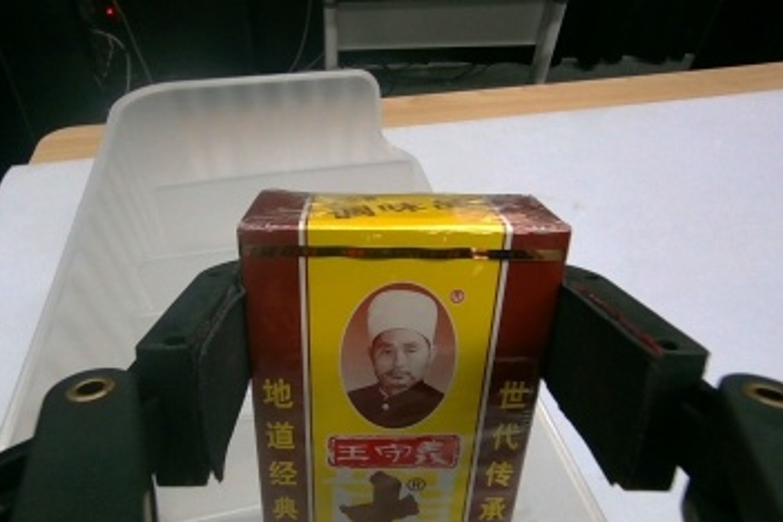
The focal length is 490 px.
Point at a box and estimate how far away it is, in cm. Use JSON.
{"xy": [402, 284], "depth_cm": 8.1}
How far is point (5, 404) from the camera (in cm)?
21.2
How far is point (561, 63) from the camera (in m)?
2.019
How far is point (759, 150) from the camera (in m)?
0.365
